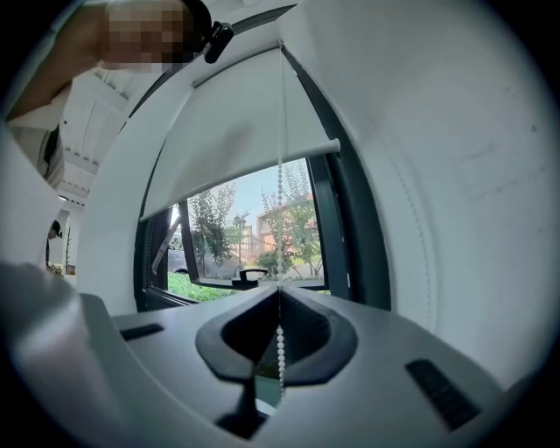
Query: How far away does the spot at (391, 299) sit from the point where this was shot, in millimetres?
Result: Approximately 128 millimetres.
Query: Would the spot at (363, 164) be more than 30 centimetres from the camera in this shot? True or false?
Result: False.
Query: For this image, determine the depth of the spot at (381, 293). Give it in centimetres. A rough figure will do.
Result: Approximately 14 centimetres.
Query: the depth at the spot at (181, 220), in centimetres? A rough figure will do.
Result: Approximately 59 centimetres.
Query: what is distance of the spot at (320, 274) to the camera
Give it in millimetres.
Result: Approximately 422 millimetres.
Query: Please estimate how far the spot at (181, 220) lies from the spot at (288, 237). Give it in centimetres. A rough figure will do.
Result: Approximately 55 centimetres.
